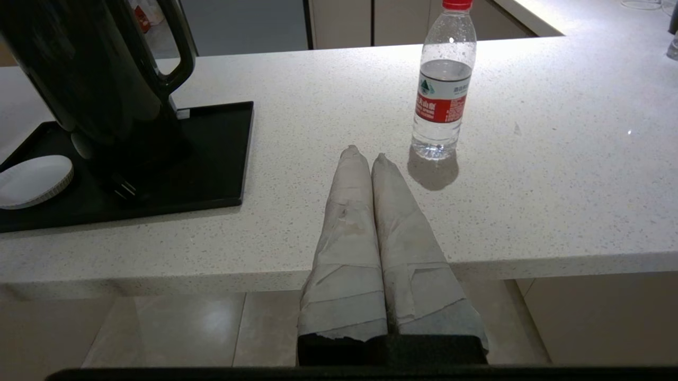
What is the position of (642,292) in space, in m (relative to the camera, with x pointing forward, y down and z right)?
(0.683, 0.200, 0.605)

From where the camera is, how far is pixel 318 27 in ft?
6.09

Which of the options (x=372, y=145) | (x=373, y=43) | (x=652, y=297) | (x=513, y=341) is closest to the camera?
(x=372, y=145)

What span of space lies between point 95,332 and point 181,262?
1.16m

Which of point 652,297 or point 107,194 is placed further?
point 652,297

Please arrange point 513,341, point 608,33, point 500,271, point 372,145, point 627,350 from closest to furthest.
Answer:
point 500,271 → point 372,145 → point 627,350 → point 608,33 → point 513,341

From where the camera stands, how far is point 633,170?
451mm

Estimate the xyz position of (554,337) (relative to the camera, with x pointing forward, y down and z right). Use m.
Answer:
(0.966, 0.413, 0.606)

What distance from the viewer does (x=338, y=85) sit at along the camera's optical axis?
0.65 meters

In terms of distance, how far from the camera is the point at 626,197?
0.42 metres

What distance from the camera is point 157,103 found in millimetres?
460

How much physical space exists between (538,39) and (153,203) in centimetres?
85.9

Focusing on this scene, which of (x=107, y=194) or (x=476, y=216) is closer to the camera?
(x=476, y=216)

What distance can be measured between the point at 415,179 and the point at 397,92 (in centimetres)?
24.1

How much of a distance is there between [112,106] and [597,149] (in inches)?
25.70

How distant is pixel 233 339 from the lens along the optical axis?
117.1cm

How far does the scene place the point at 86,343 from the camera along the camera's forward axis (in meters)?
1.16

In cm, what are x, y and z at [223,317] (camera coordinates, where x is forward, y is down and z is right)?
(122.9, 45.1, -42.5)

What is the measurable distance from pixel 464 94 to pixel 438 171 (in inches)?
4.10

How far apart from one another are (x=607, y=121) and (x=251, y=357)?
3.750ft

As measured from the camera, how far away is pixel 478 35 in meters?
1.34

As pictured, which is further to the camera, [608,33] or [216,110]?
[608,33]

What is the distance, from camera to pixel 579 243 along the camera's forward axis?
37.1cm
